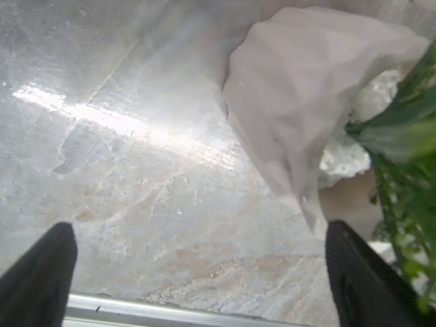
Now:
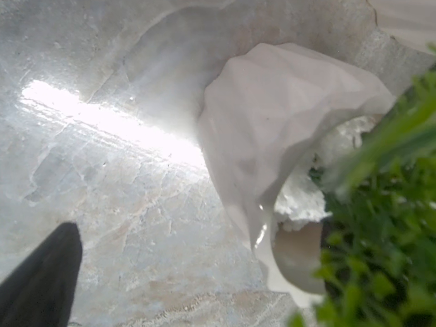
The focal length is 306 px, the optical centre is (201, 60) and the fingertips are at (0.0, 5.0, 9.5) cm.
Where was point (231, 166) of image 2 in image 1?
[270, 121]
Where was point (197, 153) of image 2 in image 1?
[222, 120]
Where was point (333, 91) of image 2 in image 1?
[373, 41]
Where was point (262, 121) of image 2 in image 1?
[303, 74]
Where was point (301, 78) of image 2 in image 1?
[337, 31]
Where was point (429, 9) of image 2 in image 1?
out of view
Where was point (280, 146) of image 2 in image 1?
[327, 95]
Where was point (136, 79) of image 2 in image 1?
[162, 46]
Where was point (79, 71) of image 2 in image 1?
[106, 39]
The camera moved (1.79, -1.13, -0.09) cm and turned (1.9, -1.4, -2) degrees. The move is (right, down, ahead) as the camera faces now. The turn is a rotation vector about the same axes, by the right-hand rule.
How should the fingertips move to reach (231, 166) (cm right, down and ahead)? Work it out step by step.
Same point in image 1: (270, 121)
Lens distortion: small
Without the rotation = (270, 121) rotated by (-1.9, 1.4, 2) degrees = (276, 135)
Shift in x = 276 − 231 = 45 px
Pixels from centre = 276 − 201 = 75 px
Depth = (focal length × move right − pixels from centre × move ahead) ÷ shift = (306 × 1.79 − 75 × (-0.09)) ÷ 45 = (547.74 − (-6.75)) ÷ 45 = 554.49 ÷ 45 = 12.3 cm
Right of the camera ≈ 1.2 cm
Down from the camera ≈ 4.0 cm
From the fingertips = (right, down, depth) − fingertips = (1.2, 4.0, 12.3) − (0.0, 5.0, 9.5) = (1.2, -1.0, 2.8) cm
Between the fingers? no
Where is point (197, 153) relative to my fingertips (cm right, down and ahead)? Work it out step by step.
Same point in image 1: (222, 120)
Lens distortion: small
Without the rotation = (222, 120) rotated by (-1.9, 1.4, 2) degrees = (227, 132)
Shift in x = 227 − 197 = 30 px
Pixels from centre = 227 − 201 = 26 px
Depth = (focal length × move right − pixels from centre × move ahead) ÷ shift = (306 × 1.79 − 26 × (-0.09)) ÷ 30 = (547.74 − (-2.34)) ÷ 30 = 550.08 ÷ 30 = 18.3 cm
Right of the camera ≈ -0.2 cm
Down from the camera ≈ 5.2 cm
From the fingertips = (right, down, depth) − fingertips = (-0.2, 5.2, 18.3) − (0.0, 5.0, 9.5) = (-0.2, 0.2, 8.8) cm
Between the fingers? no
